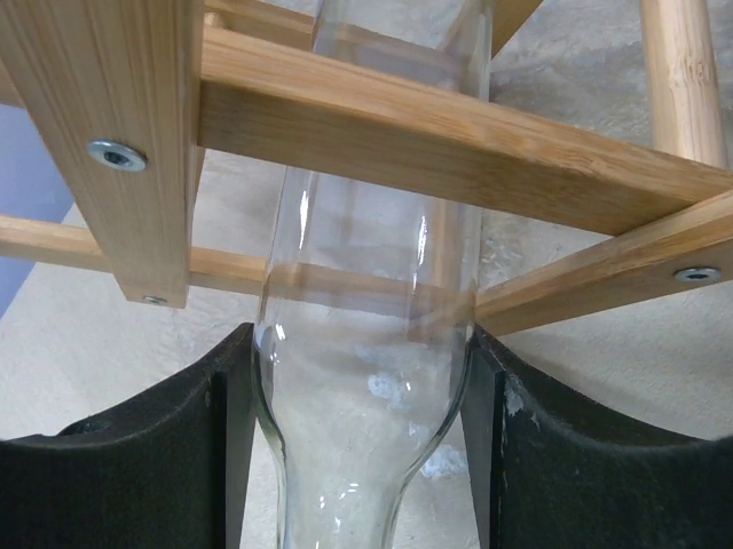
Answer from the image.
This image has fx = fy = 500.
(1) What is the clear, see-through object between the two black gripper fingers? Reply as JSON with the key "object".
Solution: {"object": "glass bottle"}
(2) Roughly how far is the point at <149, 42> from the wine rack located at <353, 114> in the actual scene?
Solution: 29 millimetres
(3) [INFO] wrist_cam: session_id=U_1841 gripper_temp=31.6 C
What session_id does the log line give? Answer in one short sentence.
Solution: The session_id is U_1841.
(4) For this image, determine the depth of the point at <381, 172>.
Solution: 84 millimetres
(5) From where this photo was taken, how far away is the wine rack located at <353, 114>?
Solution: 71 millimetres
(6) Of the point at <149, 42> and the point at <247, 24>, is the latter farther from the camera? Yes or no?
Solution: Yes
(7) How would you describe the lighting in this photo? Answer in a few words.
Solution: Fairly bright and even.
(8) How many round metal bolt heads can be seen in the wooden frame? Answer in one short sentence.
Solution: Three round metal bolt heads can be seen in the wood.
